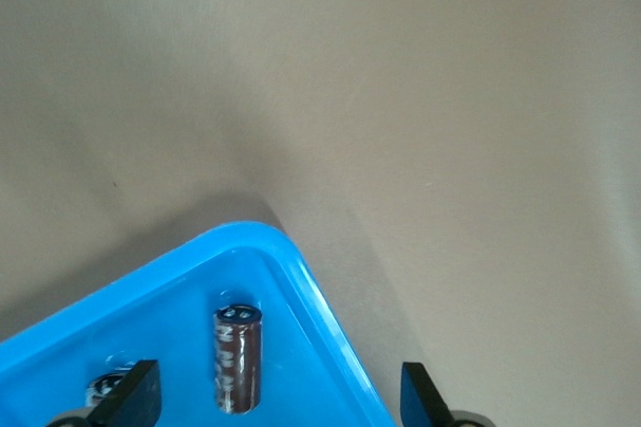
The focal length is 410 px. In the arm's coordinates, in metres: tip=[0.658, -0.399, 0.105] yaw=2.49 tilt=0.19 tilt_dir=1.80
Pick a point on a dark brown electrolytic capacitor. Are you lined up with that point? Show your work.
Dark brown electrolytic capacitor: at (238, 320)
Going straight down, the gripper lands at: (267, 293)
Error right in the image: about -0.019 m
Error up in the image: about -0.008 m
Image right, in the arm's axes = (cos(yaw), sin(yaw)) = (cos(2.49), sin(2.49)) = (-0.795, 0.606)
Image up, in the arm's axes = (-sin(yaw), cos(yaw)) = (-0.606, -0.795)
Move = error right * image right + error up * image up = -0.019 * (-0.795, 0.606) + (-0.008) * (-0.606, -0.795) = (0.020, -0.005) m
Goal = tip + move = (0.658, -0.399) + (0.020, -0.005) = (0.678, -0.404) m
Distance to move = sqrt(0.020^2 + (-0.005)^2) = 0.021 m
Lined up (within 0.02 m)? 0.021 >= 0.02, so no
